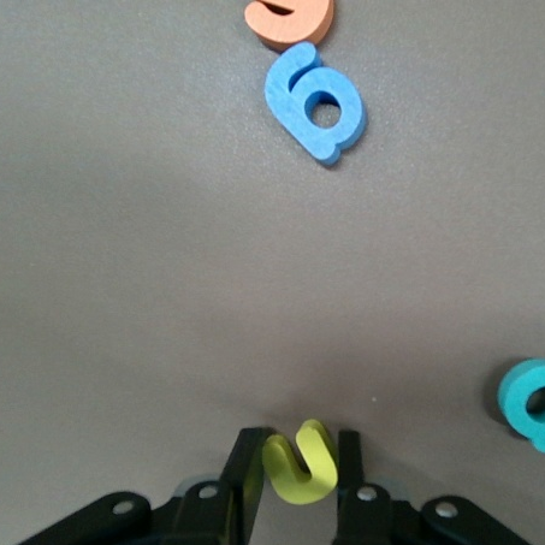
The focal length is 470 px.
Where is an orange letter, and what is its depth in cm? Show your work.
Location: (291, 18)
Edges: (247, 25), (331, 25)
Size in pixels = 331 - 247 = 84 px
Real size ≈ 2.6 cm
Distance from the camera = focal length * real size / size in pixels = 470 * 2.6 / 84 = 14.5 cm
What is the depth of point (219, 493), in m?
0.12
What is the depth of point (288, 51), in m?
0.14
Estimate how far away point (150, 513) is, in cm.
11.4
